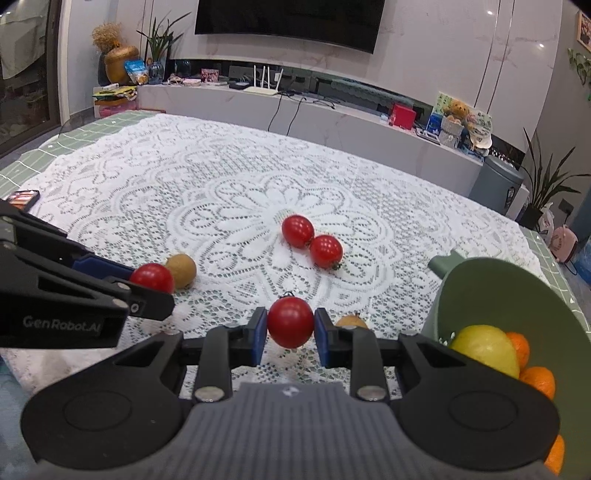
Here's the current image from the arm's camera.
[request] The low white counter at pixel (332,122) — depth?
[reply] The low white counter at pixel (332,122) has a depth from the camera of 142.5 cm.
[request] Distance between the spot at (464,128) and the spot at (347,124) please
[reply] In the real scene, the spot at (464,128) and the spot at (347,124) are separated by 75.4 cm, point to point.
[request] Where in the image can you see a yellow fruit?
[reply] (485,349)
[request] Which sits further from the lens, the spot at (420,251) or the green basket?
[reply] Comparing the green basket with the spot at (420,251), the object at greater depth is the spot at (420,251).
